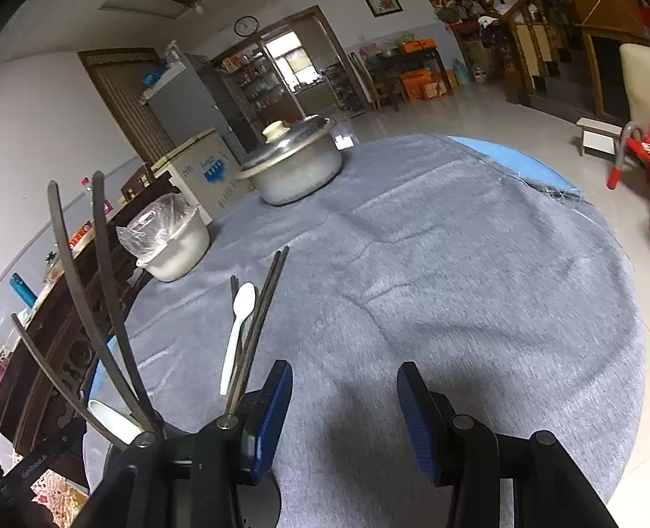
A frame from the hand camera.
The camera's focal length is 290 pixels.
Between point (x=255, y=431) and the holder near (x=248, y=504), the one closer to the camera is point (x=255, y=431).
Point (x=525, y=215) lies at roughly 23.3 centimetres from the camera.
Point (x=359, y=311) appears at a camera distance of 24.8 centimetres.
